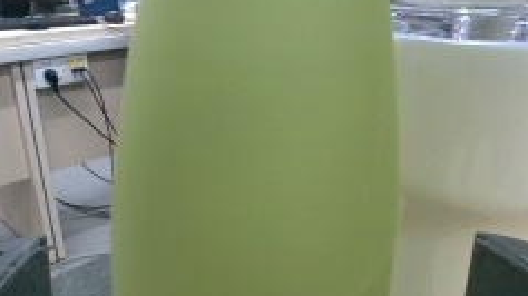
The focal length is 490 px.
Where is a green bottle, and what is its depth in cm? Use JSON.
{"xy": [255, 221], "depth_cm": 8.4}
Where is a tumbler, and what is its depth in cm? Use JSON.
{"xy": [506, 176], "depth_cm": 14.1}
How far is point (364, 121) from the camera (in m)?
0.084
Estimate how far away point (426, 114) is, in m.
0.141
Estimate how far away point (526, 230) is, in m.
0.154
